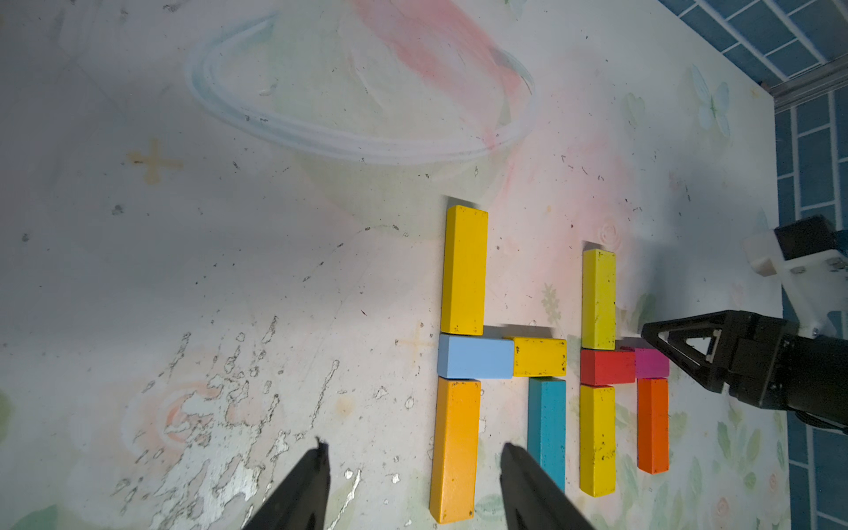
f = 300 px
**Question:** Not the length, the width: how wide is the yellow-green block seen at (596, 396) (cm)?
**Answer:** 3.4 cm

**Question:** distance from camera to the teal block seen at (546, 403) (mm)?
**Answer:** 247 mm

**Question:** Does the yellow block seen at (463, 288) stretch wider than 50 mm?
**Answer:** no

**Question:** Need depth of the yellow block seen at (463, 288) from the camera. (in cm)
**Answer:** 21.9 cm

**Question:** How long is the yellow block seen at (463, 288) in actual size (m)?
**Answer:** 0.089 m

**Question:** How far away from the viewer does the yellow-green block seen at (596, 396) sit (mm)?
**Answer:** 271 mm

